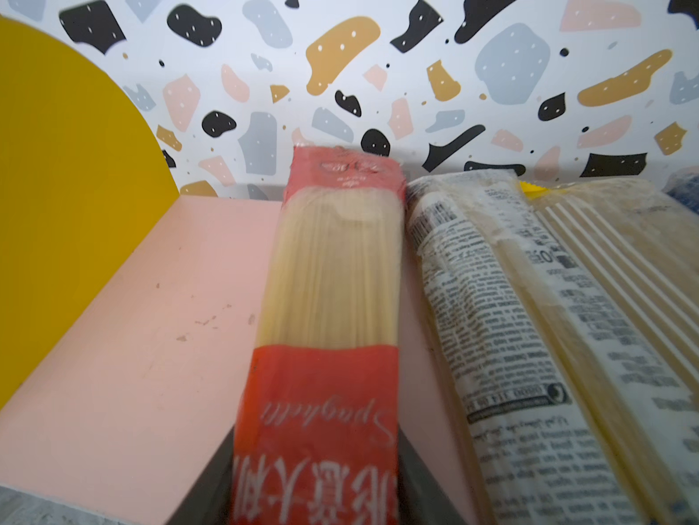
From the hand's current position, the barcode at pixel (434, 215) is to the right.
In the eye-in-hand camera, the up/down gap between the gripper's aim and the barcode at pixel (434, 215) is 3.3 cm up.
